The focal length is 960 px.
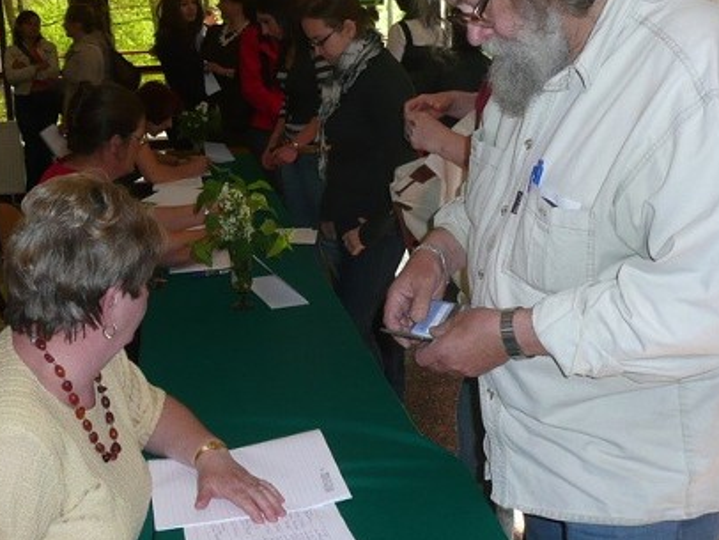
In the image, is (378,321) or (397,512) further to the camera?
(378,321)

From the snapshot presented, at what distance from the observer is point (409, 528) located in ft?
5.16

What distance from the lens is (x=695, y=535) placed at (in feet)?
5.08

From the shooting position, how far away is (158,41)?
23.1ft

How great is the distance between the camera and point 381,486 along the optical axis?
1719 mm

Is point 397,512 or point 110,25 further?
point 110,25

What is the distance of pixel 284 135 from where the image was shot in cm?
516

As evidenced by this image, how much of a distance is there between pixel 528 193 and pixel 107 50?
21.4 feet

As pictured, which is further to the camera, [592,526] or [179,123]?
[179,123]

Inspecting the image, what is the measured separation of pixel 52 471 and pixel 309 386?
890 millimetres

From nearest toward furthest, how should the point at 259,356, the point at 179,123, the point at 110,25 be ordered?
the point at 259,356
the point at 179,123
the point at 110,25

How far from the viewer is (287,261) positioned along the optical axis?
333cm

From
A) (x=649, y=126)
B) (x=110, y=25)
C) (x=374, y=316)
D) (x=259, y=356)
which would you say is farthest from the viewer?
(x=110, y=25)

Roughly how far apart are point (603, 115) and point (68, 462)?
0.95 meters

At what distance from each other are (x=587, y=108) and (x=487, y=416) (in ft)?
1.82

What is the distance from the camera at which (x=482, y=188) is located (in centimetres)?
180

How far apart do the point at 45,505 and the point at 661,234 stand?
945 millimetres

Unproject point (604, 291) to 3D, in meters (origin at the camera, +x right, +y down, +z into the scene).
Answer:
(0.34, 0.03, 1.37)

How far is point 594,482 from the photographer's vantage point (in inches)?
59.7

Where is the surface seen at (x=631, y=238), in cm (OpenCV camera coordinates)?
(40, -5, 142)

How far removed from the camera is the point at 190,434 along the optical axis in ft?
5.99

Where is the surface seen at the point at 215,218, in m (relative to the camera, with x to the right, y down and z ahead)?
(-0.43, -0.15, 2.83)

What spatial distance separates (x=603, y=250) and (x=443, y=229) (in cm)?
64
